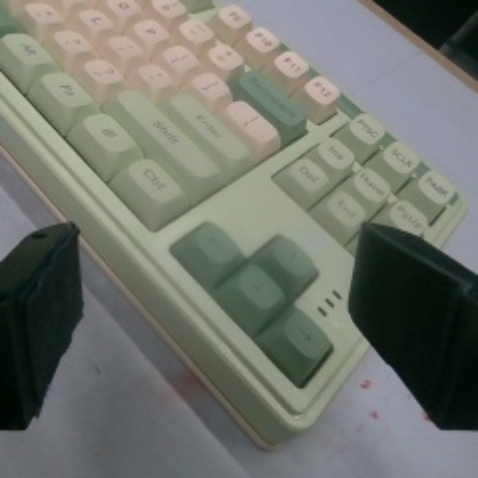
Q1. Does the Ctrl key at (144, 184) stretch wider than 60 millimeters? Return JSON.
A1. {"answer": false}

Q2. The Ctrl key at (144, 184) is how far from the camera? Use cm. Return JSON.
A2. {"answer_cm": 14.0}

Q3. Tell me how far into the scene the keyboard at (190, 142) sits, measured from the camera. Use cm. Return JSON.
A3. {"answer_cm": 15.8}

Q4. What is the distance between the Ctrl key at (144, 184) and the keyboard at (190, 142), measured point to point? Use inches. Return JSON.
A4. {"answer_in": 1.1}

